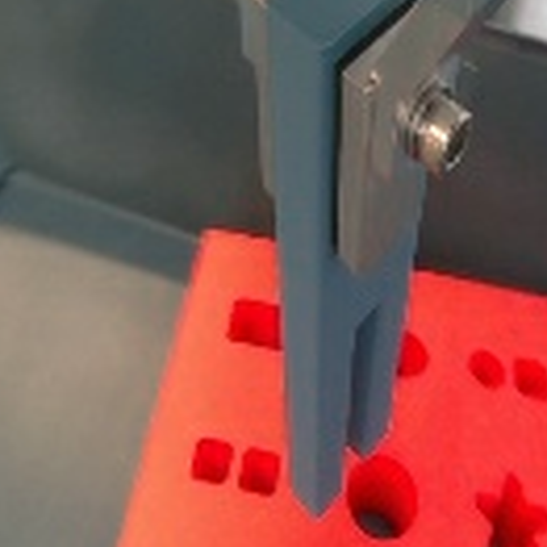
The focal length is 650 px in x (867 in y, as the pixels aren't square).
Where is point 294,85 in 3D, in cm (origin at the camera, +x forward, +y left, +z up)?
(12.6, -0.4, 2.7)

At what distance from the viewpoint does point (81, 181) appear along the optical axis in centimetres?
48.3

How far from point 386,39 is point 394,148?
1.5 cm

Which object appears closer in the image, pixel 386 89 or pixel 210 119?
pixel 386 89

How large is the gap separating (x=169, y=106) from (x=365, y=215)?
0.313 m

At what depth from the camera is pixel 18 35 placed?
1.452ft

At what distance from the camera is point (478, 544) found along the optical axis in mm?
308

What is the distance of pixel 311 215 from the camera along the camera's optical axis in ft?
0.469

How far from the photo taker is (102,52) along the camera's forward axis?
0.426 m

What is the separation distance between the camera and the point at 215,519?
315 mm

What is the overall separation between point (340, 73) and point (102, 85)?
0.345 m

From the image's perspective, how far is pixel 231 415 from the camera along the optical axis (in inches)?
13.52

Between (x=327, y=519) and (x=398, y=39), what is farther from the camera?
(x=327, y=519)

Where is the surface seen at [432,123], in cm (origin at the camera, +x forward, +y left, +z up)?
(11.6, -2.8, 2.0)

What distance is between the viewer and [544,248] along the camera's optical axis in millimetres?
388

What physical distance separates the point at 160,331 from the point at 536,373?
0.234m

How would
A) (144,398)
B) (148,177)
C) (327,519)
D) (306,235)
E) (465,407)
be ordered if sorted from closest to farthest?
1. (306,235)
2. (327,519)
3. (465,407)
4. (144,398)
5. (148,177)

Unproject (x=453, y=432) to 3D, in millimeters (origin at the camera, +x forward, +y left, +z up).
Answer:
(338, -95, -63)

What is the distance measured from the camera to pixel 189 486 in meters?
0.323

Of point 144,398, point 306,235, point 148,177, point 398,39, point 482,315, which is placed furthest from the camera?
point 148,177

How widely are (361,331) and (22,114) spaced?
0.351m

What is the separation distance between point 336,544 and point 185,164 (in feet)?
0.733

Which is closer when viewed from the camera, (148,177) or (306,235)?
(306,235)
